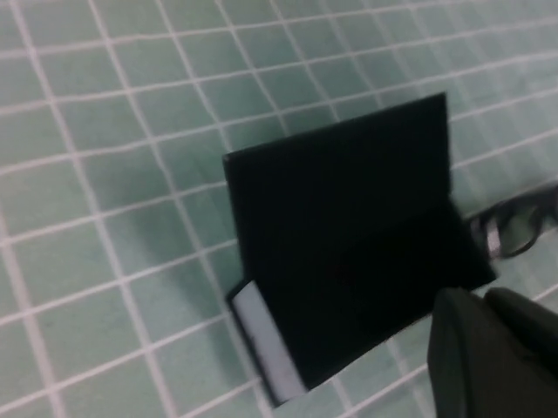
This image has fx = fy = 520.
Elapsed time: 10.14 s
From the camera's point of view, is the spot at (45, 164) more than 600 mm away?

no

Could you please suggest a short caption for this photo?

An open black case-like object resting on a tiled surface.

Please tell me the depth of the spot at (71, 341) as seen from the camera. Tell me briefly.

Somewhere near 264 mm.

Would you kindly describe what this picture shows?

A black, folded-open object with a pale strip along one edge sits on a greenish-grey tiled surface with light grout lines, with dark items at the right side of the view.

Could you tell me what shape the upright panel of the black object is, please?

It is roughly rectangular.

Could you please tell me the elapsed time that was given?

10.14 s

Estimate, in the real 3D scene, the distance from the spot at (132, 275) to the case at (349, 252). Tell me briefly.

Approximately 122 mm.

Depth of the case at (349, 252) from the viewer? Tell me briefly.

Around 305 mm.

